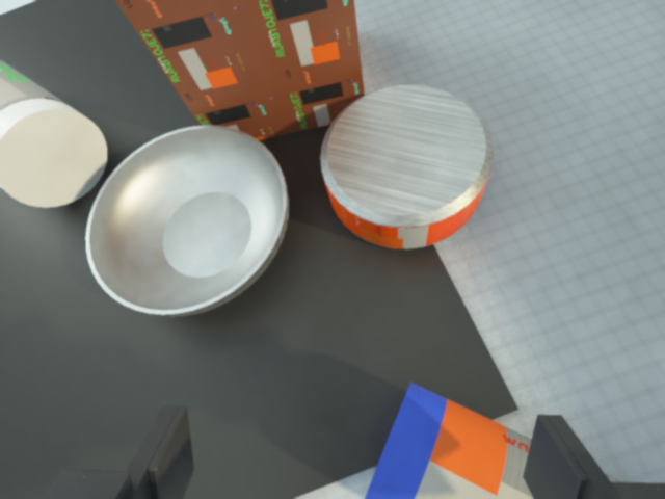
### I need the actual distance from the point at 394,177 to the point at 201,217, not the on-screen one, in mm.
118 mm

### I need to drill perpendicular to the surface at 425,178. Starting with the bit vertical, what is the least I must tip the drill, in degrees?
0°

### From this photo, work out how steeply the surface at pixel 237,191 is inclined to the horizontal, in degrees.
23°

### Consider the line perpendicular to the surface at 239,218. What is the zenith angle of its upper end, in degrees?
0°

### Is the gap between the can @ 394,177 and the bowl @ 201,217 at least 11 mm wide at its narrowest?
yes

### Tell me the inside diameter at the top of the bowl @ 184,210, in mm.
105 mm

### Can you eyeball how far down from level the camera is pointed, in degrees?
66°

